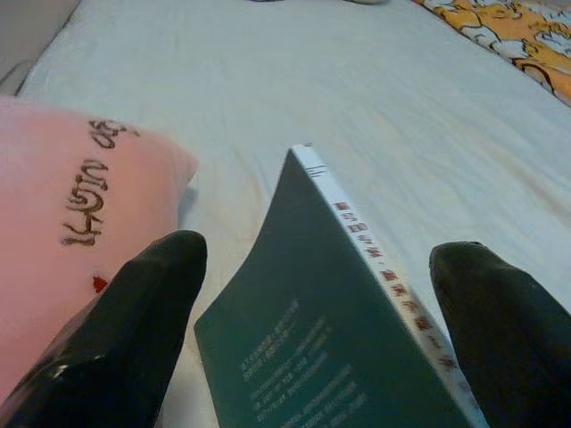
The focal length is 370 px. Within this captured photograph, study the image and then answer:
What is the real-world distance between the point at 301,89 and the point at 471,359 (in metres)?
0.482

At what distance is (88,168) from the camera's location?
0.642 feet

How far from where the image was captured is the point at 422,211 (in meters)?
0.364

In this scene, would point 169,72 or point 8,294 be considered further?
point 169,72

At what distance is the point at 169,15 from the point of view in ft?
2.140

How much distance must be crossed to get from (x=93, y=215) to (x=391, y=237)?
249 mm

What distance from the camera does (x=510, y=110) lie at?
0.553m

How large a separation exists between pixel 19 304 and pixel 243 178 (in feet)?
0.811

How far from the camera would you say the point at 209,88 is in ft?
1.580

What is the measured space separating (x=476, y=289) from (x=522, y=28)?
1002 millimetres

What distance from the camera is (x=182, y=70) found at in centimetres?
50.8

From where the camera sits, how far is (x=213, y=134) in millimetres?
410

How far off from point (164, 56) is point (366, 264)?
534 millimetres

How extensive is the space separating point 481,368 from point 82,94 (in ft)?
1.635

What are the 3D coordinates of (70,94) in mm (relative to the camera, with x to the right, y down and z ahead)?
(-265, -147, 432)

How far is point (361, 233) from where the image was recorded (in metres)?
0.124

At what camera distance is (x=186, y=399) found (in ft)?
0.687

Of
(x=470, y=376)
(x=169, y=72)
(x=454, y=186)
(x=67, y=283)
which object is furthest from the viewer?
(x=169, y=72)

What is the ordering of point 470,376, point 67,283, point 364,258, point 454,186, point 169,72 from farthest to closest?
1. point 169,72
2. point 454,186
3. point 67,283
4. point 364,258
5. point 470,376

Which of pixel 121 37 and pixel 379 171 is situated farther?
pixel 121 37

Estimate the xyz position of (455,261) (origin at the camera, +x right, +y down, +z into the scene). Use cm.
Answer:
(4.2, 1.2, 8.9)

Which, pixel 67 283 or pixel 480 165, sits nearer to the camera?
pixel 67 283

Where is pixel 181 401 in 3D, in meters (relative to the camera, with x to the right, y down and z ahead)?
(-0.062, 0.109, 0.208)
